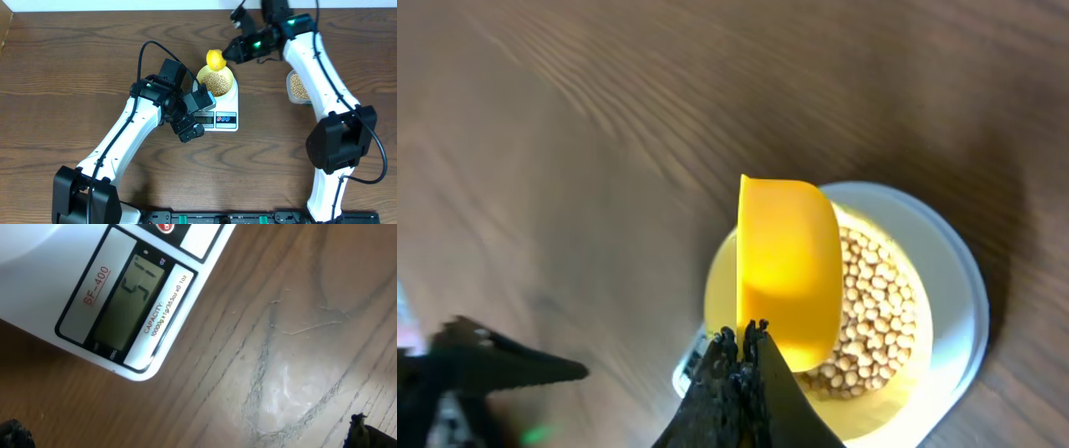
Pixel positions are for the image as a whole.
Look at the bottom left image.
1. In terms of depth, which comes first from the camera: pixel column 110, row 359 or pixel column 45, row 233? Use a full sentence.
Depth-wise, of pixel column 110, row 359 and pixel column 45, row 233, the nearer is pixel column 45, row 233.
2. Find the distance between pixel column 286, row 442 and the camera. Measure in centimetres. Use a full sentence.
Pixel column 286, row 442 sits 22.7 cm from the camera.
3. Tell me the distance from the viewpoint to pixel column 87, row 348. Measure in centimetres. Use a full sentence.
Pixel column 87, row 348 appears at a camera distance of 18.1 cm.
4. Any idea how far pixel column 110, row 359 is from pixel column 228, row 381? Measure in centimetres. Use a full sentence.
As the crow flies, pixel column 110, row 359 to pixel column 228, row 381 is 7.8 cm.
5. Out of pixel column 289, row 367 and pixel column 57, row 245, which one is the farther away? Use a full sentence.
Comparing pixel column 57, row 245 and pixel column 289, row 367, the more distant object is pixel column 289, row 367.
